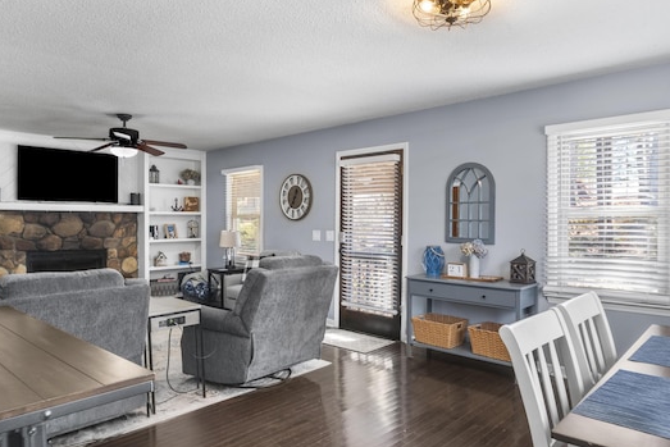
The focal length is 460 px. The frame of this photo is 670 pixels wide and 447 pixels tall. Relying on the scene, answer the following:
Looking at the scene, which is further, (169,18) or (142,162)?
(142,162)

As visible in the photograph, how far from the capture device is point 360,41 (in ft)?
9.79

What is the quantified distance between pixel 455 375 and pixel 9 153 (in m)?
6.40

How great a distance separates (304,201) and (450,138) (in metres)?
2.34

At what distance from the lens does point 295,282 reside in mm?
3641

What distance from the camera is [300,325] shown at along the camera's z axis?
3.88 m

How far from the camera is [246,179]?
7395 millimetres

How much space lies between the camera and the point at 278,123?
567cm

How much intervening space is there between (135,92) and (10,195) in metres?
3.49

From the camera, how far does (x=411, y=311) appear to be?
4.67 metres

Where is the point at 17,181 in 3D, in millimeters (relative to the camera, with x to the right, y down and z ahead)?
(-4307, -585, 6570)

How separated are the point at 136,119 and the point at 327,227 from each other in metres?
2.59

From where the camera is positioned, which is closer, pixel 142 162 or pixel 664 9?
pixel 664 9

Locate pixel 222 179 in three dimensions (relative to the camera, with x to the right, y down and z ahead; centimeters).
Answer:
(-186, -73, 783)

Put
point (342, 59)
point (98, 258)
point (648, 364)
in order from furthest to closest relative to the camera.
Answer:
point (98, 258), point (342, 59), point (648, 364)

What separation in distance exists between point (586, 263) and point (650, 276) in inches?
18.0

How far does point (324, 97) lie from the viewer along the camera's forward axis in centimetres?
441

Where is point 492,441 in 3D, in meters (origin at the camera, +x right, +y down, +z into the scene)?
(0.96, 1.32, 2.82)

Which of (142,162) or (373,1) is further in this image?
(142,162)

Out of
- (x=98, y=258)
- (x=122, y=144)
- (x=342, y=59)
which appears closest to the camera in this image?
(x=342, y=59)

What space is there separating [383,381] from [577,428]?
2821 mm

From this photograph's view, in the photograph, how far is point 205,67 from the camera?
357 cm

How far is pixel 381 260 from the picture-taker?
211 inches
